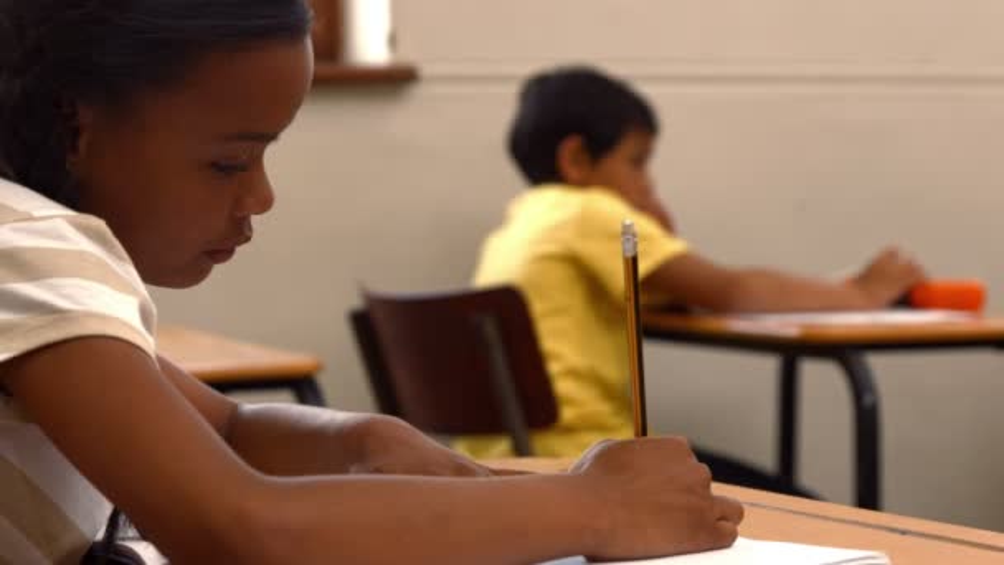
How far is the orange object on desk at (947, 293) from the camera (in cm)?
569.9
